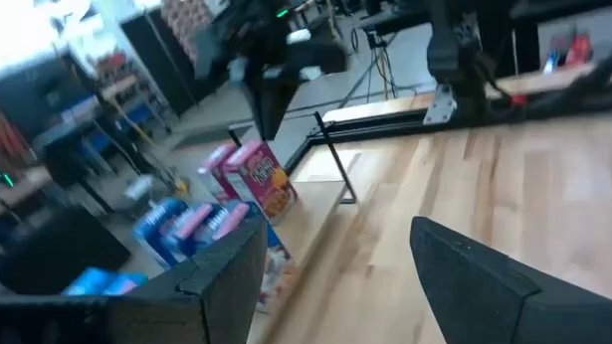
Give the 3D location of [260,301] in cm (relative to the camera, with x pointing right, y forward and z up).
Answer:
(-5.2, 36.8, -14.9)

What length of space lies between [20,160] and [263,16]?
3.591 meters

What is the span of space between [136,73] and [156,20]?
0.989 metres

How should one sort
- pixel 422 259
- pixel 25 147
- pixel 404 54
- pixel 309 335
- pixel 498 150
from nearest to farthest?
1. pixel 422 259
2. pixel 309 335
3. pixel 498 150
4. pixel 25 147
5. pixel 404 54

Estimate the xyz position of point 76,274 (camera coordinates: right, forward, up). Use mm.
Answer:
(-1566, 2189, -702)

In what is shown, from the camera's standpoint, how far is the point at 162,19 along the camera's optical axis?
531.3 cm

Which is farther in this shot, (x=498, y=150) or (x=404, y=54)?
(x=404, y=54)

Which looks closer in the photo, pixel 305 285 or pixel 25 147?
pixel 305 285

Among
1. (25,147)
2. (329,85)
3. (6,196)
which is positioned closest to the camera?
(6,196)

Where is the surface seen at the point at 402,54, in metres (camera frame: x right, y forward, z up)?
(1.108, 3.678, 1.352)

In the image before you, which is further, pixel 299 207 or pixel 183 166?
pixel 183 166

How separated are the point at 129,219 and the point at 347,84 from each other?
267.7cm

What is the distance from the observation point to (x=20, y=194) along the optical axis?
2.235 m

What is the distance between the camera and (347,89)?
3.548 meters

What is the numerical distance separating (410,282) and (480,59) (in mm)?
380

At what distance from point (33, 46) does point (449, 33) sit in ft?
16.989

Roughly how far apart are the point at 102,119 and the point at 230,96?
2611 millimetres

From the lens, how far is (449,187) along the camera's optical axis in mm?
491

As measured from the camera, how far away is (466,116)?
1.917ft

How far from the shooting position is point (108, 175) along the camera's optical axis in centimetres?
433.6

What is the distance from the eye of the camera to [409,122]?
0.666 metres

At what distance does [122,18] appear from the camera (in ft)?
15.726

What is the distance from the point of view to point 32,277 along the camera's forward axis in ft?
6.585
